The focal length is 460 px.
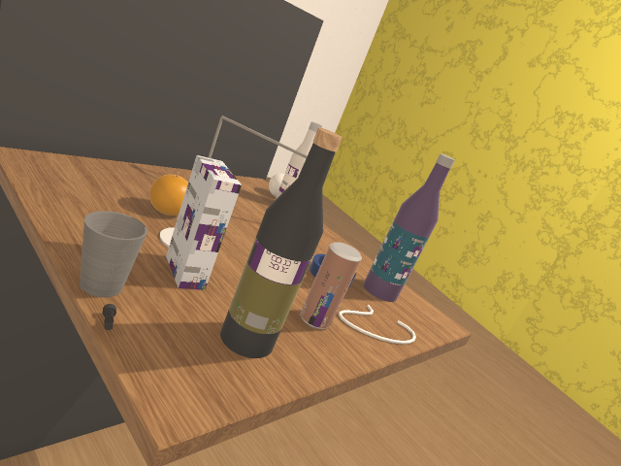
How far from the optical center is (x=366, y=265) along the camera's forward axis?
1.045 metres

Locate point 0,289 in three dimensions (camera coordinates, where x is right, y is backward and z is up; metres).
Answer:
(-0.695, -1.020, -0.127)

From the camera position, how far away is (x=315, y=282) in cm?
70.4

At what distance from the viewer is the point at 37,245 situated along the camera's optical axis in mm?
665

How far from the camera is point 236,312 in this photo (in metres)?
0.581

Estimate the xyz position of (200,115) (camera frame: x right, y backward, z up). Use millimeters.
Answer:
(-271, -1122, 291)

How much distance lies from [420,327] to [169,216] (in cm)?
52.6

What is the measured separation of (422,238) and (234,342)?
0.437m

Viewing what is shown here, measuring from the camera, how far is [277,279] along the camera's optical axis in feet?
1.804

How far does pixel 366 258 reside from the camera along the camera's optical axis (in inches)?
42.73

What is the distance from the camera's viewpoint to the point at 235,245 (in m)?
0.880

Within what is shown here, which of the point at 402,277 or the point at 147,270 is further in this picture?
the point at 402,277

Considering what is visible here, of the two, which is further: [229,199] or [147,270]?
[147,270]

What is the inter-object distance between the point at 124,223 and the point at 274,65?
73.1cm

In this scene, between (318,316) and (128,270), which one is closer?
(128,270)

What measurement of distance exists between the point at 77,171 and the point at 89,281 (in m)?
0.425

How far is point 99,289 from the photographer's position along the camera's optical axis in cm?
58.1

